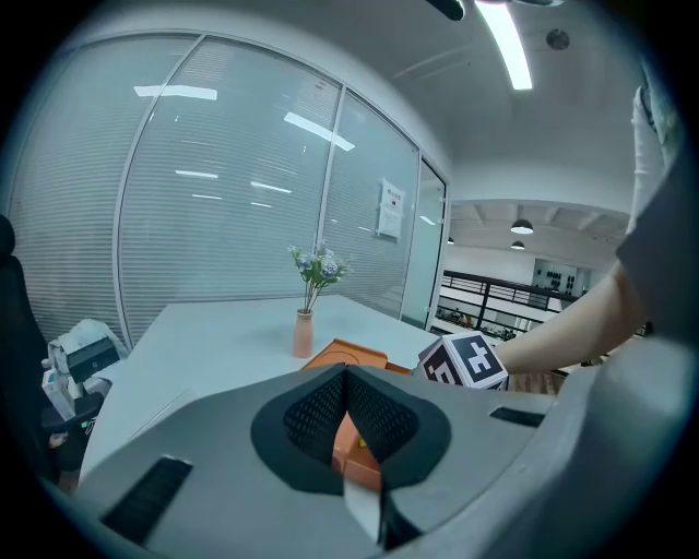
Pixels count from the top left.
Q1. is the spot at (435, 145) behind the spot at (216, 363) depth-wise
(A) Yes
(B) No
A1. (A) Yes

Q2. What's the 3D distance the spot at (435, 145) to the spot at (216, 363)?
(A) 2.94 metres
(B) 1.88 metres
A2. (A) 2.94 metres

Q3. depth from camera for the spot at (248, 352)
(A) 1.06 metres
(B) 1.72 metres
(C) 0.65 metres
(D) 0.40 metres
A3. (D) 0.40 metres

